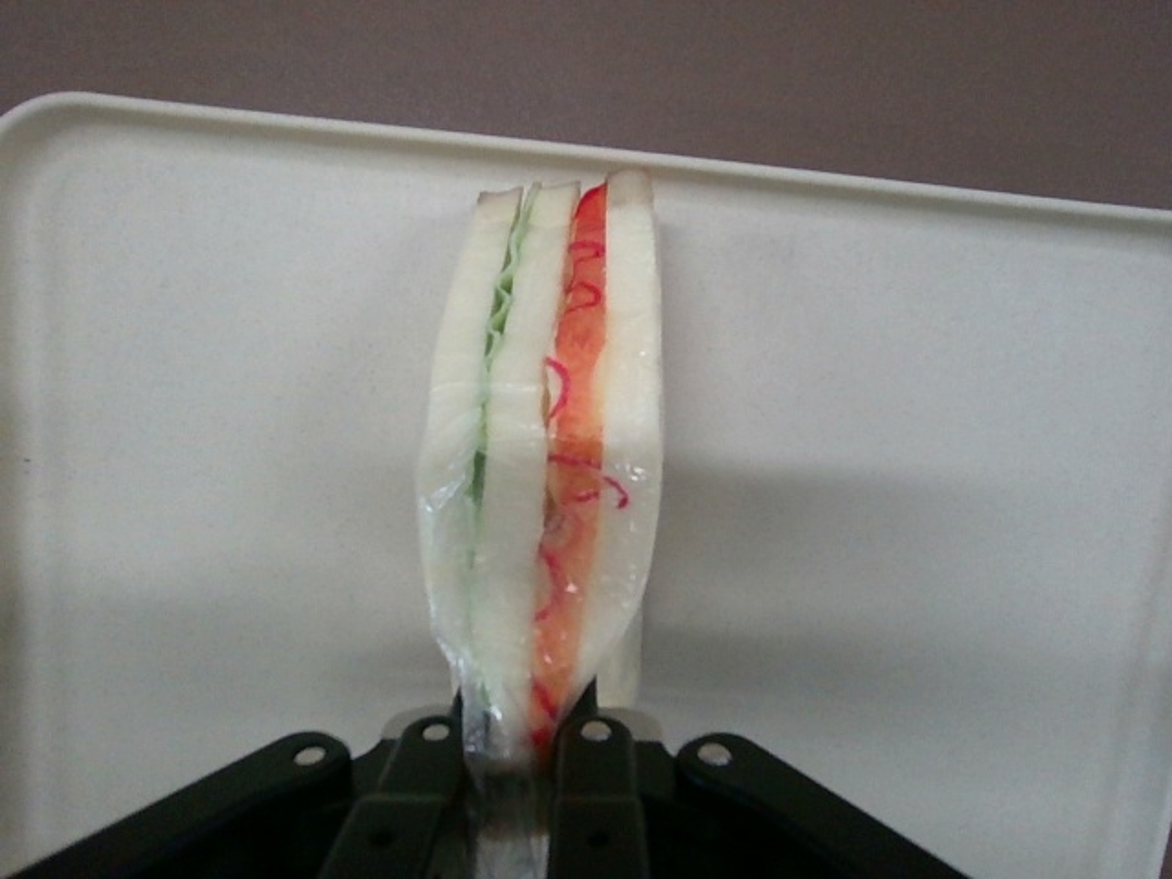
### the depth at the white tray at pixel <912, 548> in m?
0.224 m

